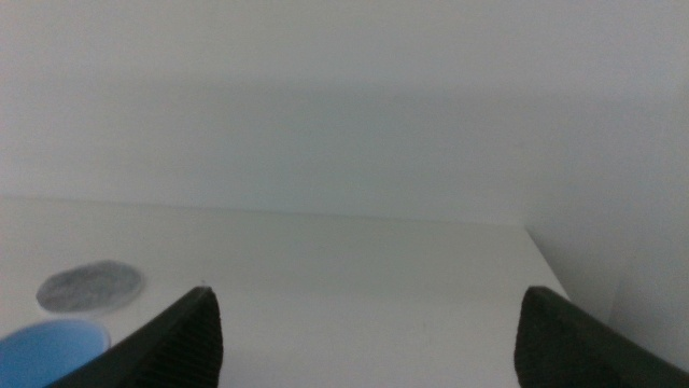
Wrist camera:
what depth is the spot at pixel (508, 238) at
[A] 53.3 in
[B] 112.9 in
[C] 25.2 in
[C] 25.2 in

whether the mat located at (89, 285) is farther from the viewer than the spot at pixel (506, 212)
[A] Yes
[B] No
[B] No

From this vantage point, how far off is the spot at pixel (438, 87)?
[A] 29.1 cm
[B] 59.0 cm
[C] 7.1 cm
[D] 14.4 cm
[B] 59.0 cm

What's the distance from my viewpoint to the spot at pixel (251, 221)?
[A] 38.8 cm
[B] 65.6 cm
[B] 65.6 cm

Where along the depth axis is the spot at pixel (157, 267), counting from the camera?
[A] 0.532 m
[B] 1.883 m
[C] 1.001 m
[A] 0.532 m

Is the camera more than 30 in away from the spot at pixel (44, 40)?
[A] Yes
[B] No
[B] No

